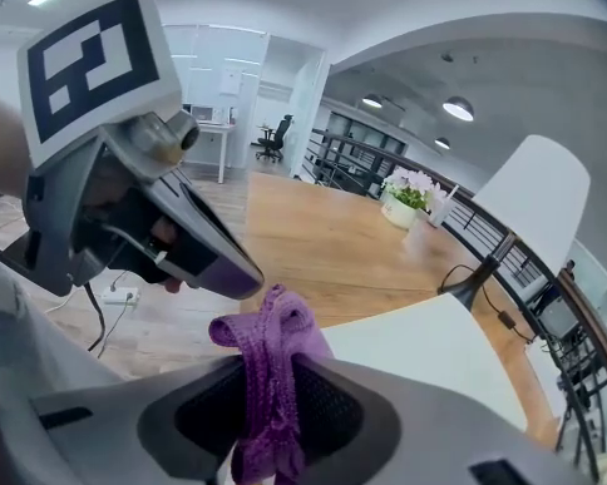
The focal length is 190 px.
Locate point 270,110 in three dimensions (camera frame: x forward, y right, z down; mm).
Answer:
(4058, -691, -3161)

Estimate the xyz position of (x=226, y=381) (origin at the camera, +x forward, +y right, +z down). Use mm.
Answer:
(64, -32, 60)

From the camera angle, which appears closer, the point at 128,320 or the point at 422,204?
the point at 422,204

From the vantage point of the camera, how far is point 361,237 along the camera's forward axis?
468mm

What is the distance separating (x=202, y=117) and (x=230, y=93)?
88.9cm

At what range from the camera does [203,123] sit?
2.12 m

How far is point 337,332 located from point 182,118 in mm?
199

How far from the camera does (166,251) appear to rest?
0.08 metres

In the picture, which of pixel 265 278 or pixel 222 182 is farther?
pixel 222 182

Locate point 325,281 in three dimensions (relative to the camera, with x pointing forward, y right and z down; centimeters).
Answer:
(29.8, 3.6, 6.1)

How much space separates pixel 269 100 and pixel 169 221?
5.13 metres

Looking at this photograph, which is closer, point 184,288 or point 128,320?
point 128,320

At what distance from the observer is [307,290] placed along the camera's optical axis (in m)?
0.27

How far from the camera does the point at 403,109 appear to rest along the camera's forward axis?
15.146ft

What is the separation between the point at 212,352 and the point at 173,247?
0.93 m

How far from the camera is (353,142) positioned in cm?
200.8

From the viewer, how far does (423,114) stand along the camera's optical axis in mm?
4504

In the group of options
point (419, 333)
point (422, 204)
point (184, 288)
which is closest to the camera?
point (419, 333)

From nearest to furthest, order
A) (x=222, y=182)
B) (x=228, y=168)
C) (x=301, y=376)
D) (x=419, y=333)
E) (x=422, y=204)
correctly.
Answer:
(x=301, y=376) < (x=419, y=333) < (x=422, y=204) < (x=222, y=182) < (x=228, y=168)

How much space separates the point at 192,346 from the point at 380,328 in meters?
0.93

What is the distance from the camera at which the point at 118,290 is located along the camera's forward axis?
0.74m

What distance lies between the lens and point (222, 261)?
99 millimetres

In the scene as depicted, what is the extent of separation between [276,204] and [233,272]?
382mm
